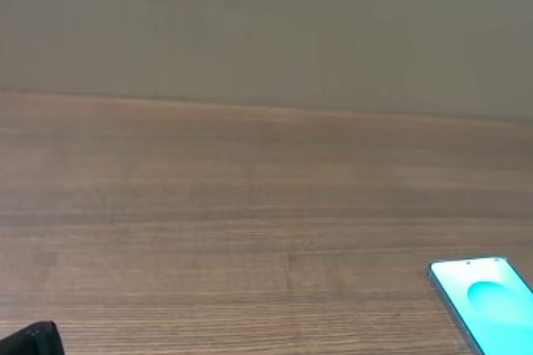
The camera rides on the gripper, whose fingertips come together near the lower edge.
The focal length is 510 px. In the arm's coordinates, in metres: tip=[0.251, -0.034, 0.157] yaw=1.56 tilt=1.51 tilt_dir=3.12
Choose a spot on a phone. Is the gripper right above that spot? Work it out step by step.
Phone: at (513, 332)
Spot straight below the gripper: below the image
Gap right in the image ≈ 0.154 m
Gap up in the image ≈ 0.173 m
Image right, in the arm's axes = (cos(yaw), sin(yaw)) = (cos(1.56), sin(1.56)) = (0.011, 1.000)
Image up, in the arm's axes = (-sin(yaw), cos(yaw)) = (-1.000, 0.011)
Move = gap right · image right + gap up · image up = 0.154 · (0.011, 1.000) + 0.173 · (-1.000, 0.011) = (-0.171, 0.156) m
New position = tip + move = (0.251, -0.034) + (-0.171, 0.156) = (0.080, 0.122) m
Distance to move = √((-0.171)² + 0.156²) = 0.231 m
Lined up (within 0.02 m)? 0.231 ≥ 0.02, so no
